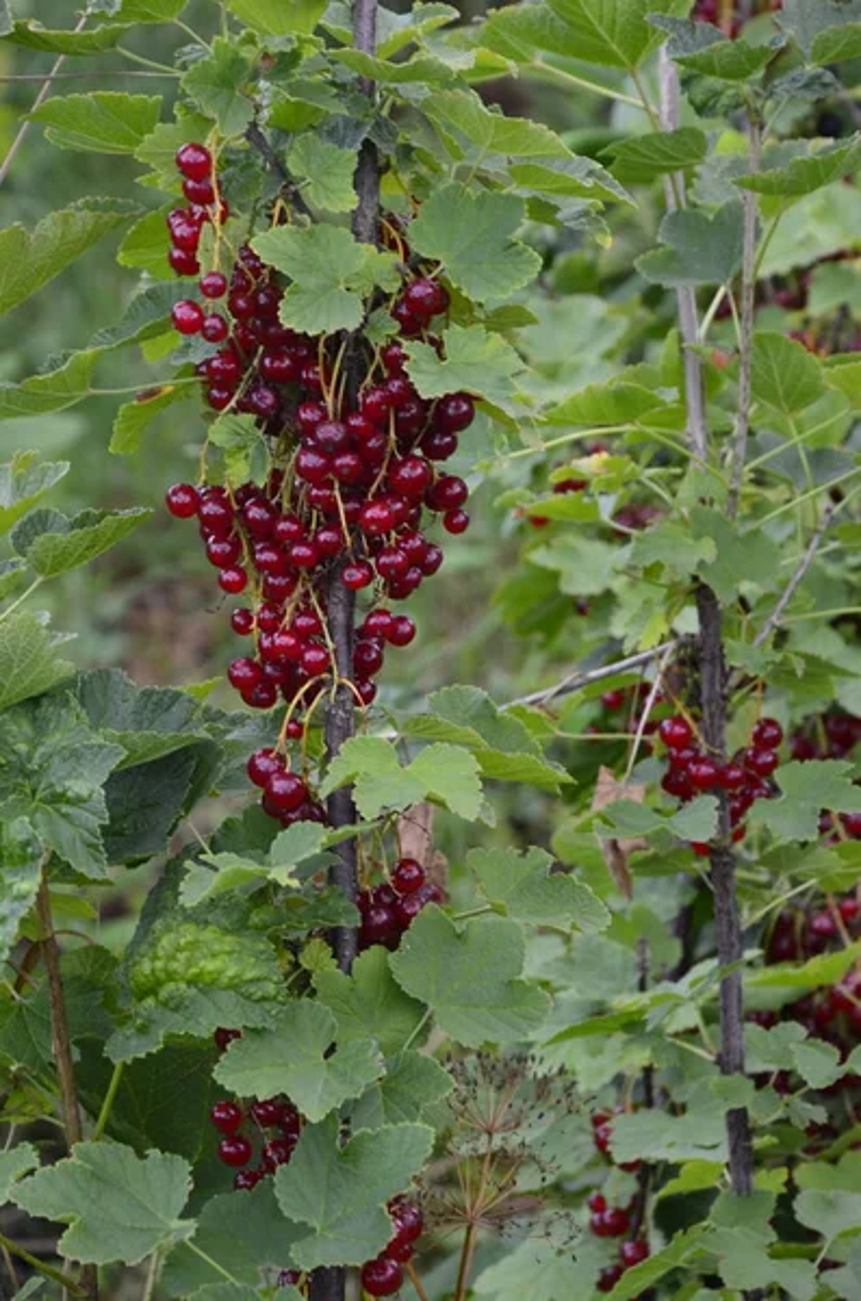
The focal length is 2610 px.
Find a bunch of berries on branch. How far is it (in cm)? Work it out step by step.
Position in the image: (317, 475)
Endpoints: (207, 150), (317, 814)
Apparent span = sqrt((317 - 207)**2 + (814 - 150)**2) = 673 px
True span ~ 17.7 cm
Depth = focal length * true span / apparent span = 2610 * 17.7 / 673 = 68.6 cm
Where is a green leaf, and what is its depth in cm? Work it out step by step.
Position in the image: (111, 1202)
Endpoints: (16, 1198), (183, 1206)
Apparent span = sqrt((183 - 16)**2 + (1206 - 1198)**2) = 167 px
True span ~ 4.1 cm
Depth = focal length * true span / apparent span = 2610 * 4.1 / 167 = 64.1 cm
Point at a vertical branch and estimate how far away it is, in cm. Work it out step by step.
Position in the image: (714, 742)
Endpoints: (662, 57), (749, 1297)
Apparent span = sqrt((749 - 662)**2 + (1297 - 57)**2) = 1243 px
True span ~ 39.7 cm
Depth = focal length * true span / apparent span = 2610 * 39.7 / 1243 = 83.4 cm
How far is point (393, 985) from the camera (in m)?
0.674
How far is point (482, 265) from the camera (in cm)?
67.2
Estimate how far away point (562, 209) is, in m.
0.718
